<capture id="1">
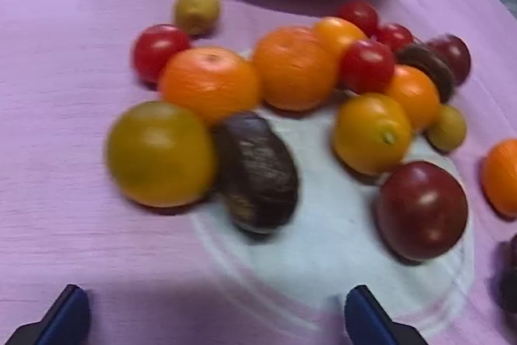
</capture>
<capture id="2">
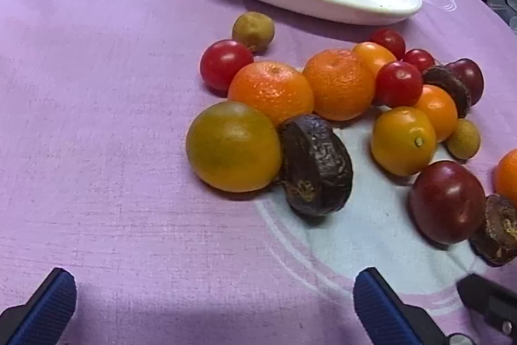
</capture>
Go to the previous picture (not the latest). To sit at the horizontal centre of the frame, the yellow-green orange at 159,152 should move right.
